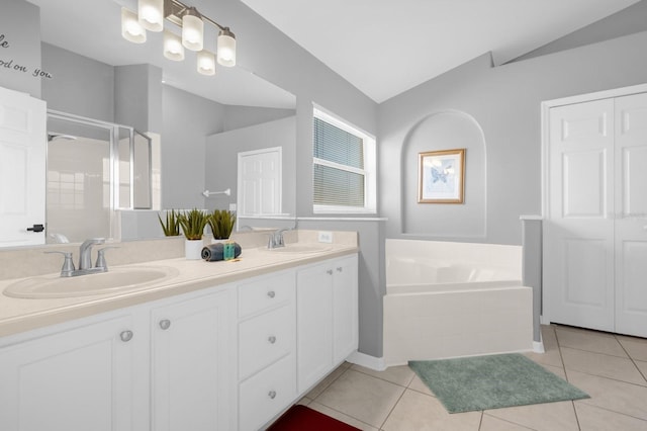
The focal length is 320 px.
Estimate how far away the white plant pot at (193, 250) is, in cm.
161.7
